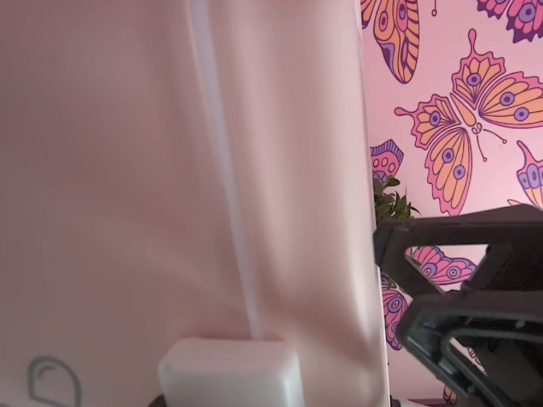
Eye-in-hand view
depth check: the spot at pixel (x=467, y=386) vs the spot at pixel (x=352, y=291), which is farther
The spot at pixel (x=467, y=386)
I'd like the distance from the camera to the spot at pixel (x=336, y=56).
69 mm
The spot at pixel (x=38, y=96) — depth?
89 mm
depth of the spot at pixel (x=476, y=71)
527 mm
